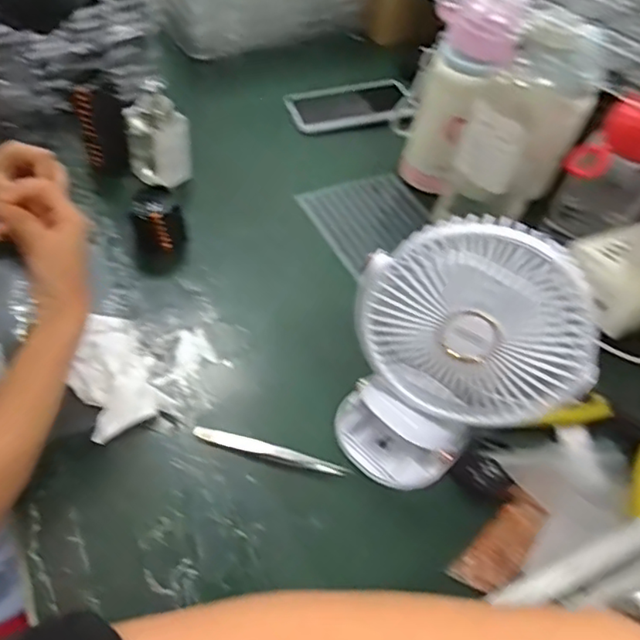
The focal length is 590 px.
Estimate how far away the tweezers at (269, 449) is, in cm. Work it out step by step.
Edges: (192, 431), (346, 475)
Physical span across the line of sight: about 13.3 cm
Span in pixels = sqrt((346 - 192)^2 + (475 - 431)^2) = 160 px
Distance from the camera = focal length * physical span / span in pixels = 590 * 13.3 / 160 = 49.0 cm
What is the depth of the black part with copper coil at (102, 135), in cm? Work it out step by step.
Edges: (90, 83), (118, 176)
Physical span across the line of sight: about 11.5 cm
Span in pixels = sqrt((118 - 90)^2 + (176 - 83)^2) = 97 px
Distance from the camera = focal length * physical span / span in pixels = 590 * 11.5 / 97 = 69.9 cm
